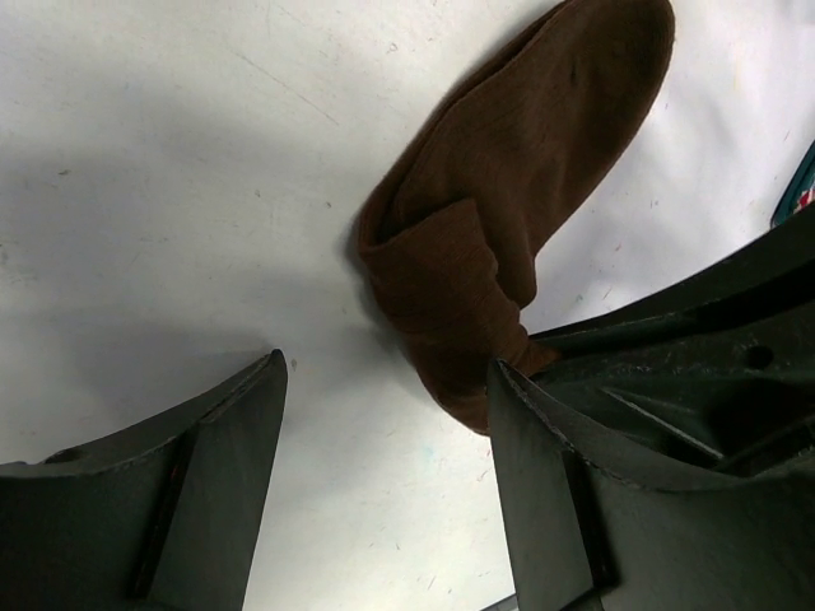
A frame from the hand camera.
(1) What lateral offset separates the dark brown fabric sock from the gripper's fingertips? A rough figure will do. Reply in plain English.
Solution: The side-to-side move that centers the gripper on the dark brown fabric sock is 48 millimeters to the right.
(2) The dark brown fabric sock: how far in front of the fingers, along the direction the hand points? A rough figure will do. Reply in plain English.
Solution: Along where the gripper points, the separation between its tips and the dark brown fabric sock is 81 millimeters.
